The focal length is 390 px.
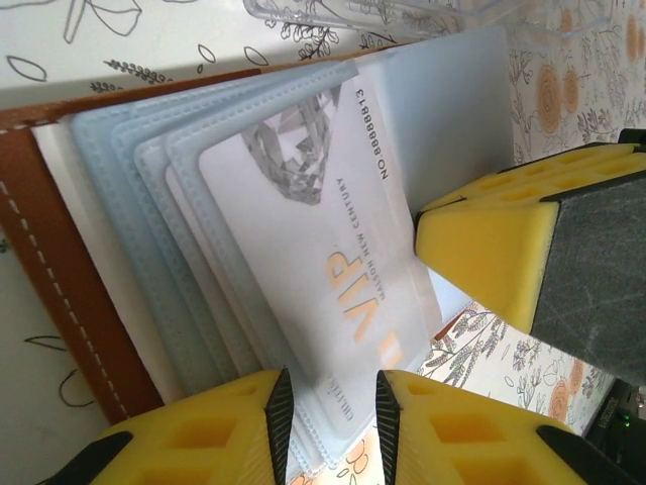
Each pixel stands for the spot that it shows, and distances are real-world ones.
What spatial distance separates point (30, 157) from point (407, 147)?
0.092m

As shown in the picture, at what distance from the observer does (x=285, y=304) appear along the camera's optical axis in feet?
0.298

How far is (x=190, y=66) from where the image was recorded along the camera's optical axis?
86 millimetres

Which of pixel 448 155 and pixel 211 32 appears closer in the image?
pixel 211 32

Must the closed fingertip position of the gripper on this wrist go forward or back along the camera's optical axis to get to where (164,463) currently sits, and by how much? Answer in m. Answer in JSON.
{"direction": "back", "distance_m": 0.036}

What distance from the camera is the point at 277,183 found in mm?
86

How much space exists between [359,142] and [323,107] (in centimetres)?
1.4

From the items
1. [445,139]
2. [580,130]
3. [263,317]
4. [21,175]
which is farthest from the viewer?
[580,130]

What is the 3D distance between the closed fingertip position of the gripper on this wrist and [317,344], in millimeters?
11

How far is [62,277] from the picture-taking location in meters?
0.069

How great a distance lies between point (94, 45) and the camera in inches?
2.88

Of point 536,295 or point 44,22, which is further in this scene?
point 536,295

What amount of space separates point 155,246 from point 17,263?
0.022 meters

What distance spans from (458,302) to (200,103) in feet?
0.364

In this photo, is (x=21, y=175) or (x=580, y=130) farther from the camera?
(x=580, y=130)

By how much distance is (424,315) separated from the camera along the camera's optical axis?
128mm

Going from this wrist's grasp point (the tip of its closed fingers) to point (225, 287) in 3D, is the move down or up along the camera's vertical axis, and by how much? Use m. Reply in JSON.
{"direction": "up", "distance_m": 0.025}

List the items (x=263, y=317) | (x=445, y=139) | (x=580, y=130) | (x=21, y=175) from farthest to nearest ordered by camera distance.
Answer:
1. (x=580, y=130)
2. (x=445, y=139)
3. (x=263, y=317)
4. (x=21, y=175)

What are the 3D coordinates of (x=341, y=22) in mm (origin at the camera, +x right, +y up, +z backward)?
(5, 65, -115)

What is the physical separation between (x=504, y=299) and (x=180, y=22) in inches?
3.98

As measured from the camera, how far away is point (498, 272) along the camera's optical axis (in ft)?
0.334

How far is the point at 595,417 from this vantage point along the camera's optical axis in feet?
1.096

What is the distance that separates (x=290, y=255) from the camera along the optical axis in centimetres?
9.0

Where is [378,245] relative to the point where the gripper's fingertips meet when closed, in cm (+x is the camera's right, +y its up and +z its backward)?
(1.3, 3.4, -1.6)

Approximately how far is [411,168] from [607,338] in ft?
0.225

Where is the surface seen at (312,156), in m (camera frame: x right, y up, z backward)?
(-0.003, 0.020, -0.092)

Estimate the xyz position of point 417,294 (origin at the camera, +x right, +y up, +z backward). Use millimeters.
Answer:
(29, -16, -125)
